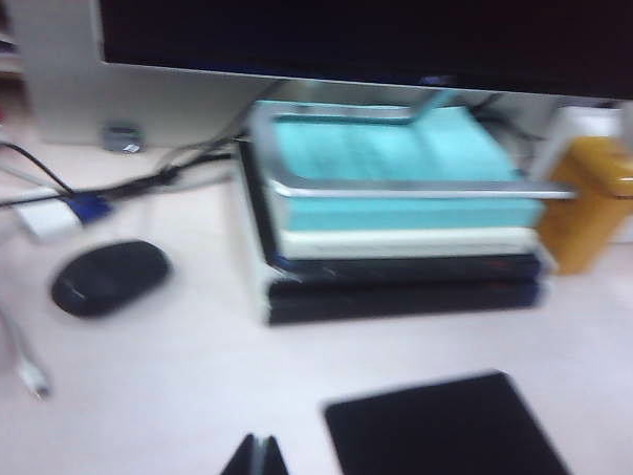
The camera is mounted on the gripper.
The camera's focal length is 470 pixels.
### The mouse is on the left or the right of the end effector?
left

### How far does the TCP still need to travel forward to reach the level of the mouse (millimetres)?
268 mm

